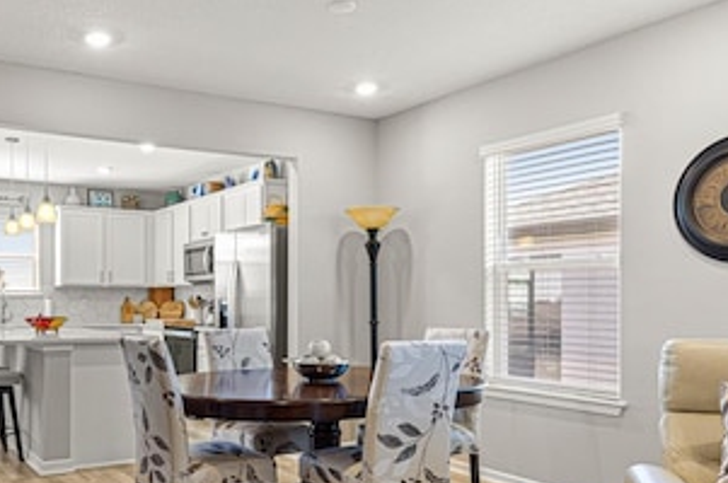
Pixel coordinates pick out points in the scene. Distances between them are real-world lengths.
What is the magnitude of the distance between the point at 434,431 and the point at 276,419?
66 cm

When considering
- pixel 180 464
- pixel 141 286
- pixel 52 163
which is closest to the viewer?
pixel 180 464

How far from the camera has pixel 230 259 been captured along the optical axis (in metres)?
6.16

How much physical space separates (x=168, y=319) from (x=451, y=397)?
5353mm

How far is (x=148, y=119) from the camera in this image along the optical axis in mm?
4440

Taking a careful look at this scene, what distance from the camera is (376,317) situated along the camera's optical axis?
525cm

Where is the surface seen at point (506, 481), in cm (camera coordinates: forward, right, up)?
(447, 82, -146)

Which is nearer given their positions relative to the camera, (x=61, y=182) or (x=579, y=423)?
(x=579, y=423)

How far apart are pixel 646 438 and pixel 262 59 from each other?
283 cm

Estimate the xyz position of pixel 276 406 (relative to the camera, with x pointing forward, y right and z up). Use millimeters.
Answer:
(2648, -336, -626)

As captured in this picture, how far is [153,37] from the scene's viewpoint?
3.69 meters

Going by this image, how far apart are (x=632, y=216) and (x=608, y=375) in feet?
2.78

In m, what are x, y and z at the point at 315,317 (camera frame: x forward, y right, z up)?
(5.19, -0.38, -0.56)

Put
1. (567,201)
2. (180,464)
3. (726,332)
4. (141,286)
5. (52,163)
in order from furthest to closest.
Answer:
(141,286), (52,163), (567,201), (726,332), (180,464)

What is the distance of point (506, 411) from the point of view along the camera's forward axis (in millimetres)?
4539

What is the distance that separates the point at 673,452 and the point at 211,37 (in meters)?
2.80

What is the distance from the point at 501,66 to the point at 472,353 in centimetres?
173

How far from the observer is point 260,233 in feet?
19.0

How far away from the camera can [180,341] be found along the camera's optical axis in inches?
270

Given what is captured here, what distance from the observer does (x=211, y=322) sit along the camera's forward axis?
6.75 m

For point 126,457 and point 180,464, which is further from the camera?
point 126,457

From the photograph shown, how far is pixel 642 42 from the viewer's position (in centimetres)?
406

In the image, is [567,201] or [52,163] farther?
[52,163]
